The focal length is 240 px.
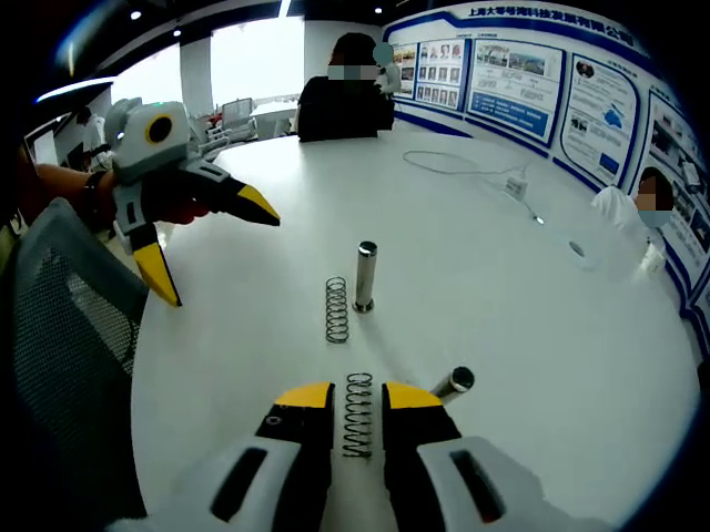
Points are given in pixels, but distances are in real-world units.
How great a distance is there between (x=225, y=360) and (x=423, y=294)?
16.3 centimetres

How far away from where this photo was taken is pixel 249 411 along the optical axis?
11.5 cm

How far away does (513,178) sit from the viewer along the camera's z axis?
1.143 feet

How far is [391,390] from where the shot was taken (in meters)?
0.096

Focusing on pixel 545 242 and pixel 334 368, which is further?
pixel 545 242

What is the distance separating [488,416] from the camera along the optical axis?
116mm

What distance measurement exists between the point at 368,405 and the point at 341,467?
0.143 feet

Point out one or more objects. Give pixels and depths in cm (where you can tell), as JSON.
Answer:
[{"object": "white table", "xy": [576, 367]}, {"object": "spring", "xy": [358, 416], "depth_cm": 12.0}]

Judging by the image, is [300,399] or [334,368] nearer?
[300,399]

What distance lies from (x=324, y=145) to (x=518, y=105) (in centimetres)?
228.6

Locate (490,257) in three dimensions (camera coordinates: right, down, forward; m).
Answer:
(0.146, -0.017, 0.231)

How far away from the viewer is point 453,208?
30.3cm

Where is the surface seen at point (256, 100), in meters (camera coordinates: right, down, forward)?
(-1.806, -3.043, 2.967)

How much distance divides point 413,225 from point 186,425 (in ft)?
0.950

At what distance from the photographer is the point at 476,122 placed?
204.3 cm

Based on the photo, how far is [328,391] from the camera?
0.334 feet

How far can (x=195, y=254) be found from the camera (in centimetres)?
21.4

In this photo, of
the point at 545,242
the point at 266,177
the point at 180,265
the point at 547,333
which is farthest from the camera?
the point at 266,177
